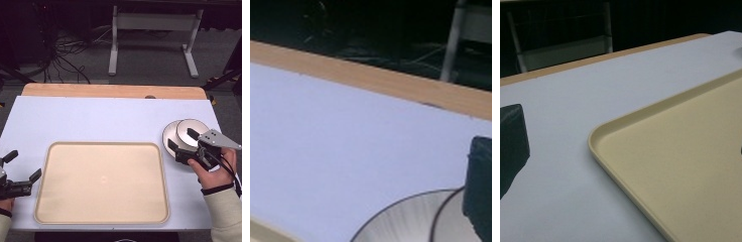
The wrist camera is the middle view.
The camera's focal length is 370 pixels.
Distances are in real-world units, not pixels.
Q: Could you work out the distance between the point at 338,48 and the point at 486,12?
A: 0.792m.
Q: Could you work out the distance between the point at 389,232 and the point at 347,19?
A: 2.013m.
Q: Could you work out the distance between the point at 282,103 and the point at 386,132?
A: 0.116m.
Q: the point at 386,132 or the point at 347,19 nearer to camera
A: The point at 386,132.
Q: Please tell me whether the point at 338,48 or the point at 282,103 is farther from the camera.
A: The point at 338,48.
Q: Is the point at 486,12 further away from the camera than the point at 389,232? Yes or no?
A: Yes.
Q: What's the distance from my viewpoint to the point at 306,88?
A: 0.418m.
